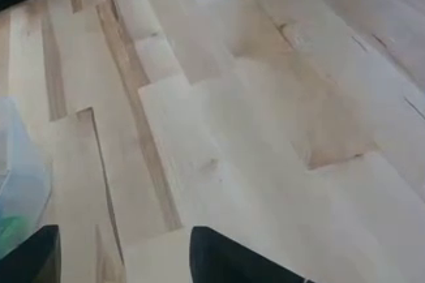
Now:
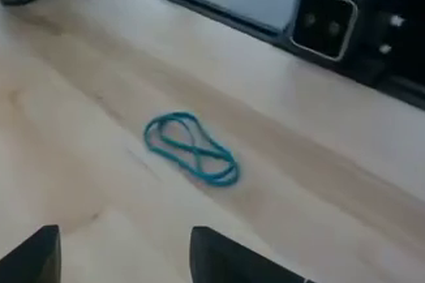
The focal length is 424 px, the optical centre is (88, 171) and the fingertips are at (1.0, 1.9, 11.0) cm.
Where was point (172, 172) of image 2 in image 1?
out of view
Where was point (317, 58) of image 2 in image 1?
out of view
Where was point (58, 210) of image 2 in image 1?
[316, 142]
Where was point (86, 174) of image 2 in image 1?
[352, 114]
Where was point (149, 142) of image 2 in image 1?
out of view
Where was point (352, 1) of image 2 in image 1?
out of view
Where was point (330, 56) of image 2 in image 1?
out of view
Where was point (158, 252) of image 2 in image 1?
[424, 205]
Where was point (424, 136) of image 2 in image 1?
out of view
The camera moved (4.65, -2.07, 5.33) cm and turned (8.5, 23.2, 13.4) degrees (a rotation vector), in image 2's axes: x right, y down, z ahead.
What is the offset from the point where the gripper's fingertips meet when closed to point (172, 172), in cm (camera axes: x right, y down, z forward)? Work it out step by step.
Match in image 1: out of view, so can't triangulate
Depth ≈ 26.9 cm
Right of the camera = (x - centre x) × depth / focal length = (172 - 88) × 26.9 / 424 = 5.3 cm
Down from the camera = (y - centre y) × depth / focal length = (172 - 171) × 26.9 / 424 = 0.1 cm
From the fingertips = (right, down, depth) - fingertips = (5.3, 0.1, 26.9) - (1.0, 1.9, 11.0) = (4.3, -1.8, 15.9) cm
Would closing now pinch that exact spot? no
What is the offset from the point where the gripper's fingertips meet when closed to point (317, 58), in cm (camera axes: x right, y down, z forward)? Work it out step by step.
Match in image 1: out of view, so can't triangulate
Depth ≈ 30.0 cm
Right of the camera ≈ 16.4 cm
Down from the camera ≈ -8.1 cm
From the fingertips = (right, down, depth) - fingertips = (16.4, -8.1, 30.0) - (1.0, 1.9, 11.0) = (15.4, -10.0, 19.0) cm
Would closing now pinch that exact spot? no
